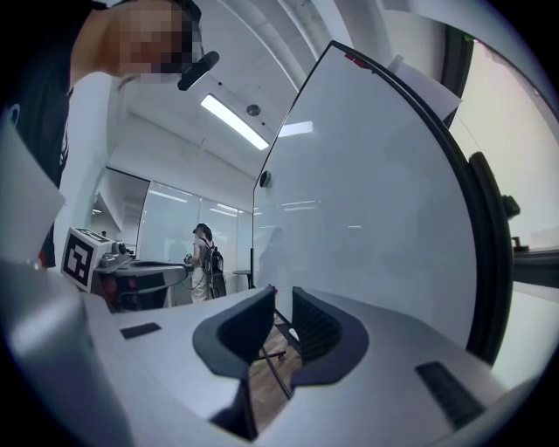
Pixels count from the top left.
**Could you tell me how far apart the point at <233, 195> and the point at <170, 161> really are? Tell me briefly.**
It comes to 171.3 centimeters.

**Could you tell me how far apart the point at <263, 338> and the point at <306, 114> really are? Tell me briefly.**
It comes to 56.4 centimeters.

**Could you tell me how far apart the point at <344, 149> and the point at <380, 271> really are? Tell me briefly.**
It comes to 24.0 centimeters.

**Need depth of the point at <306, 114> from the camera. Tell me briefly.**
38.2 centimeters.

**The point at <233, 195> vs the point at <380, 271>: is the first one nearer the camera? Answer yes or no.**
no

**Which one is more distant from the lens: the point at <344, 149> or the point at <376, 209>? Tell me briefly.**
The point at <344, 149> is more distant.

